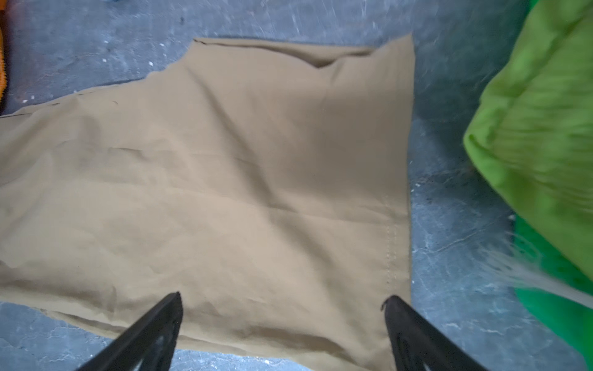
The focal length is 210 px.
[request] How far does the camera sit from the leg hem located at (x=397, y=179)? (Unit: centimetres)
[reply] about 21.1 cm
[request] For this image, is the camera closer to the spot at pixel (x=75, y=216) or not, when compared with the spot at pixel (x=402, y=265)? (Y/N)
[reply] N
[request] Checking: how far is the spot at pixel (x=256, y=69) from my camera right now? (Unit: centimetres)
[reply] about 24.3 cm
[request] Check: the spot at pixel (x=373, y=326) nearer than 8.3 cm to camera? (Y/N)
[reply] N
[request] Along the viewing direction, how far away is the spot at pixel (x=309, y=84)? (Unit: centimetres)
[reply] about 23.2 cm
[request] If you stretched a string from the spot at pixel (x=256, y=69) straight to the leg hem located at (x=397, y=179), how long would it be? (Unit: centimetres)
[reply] about 19.4 cm
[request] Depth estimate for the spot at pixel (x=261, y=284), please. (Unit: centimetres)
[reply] about 22.2 cm
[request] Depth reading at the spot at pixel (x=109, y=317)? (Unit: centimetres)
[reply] about 24.8 cm
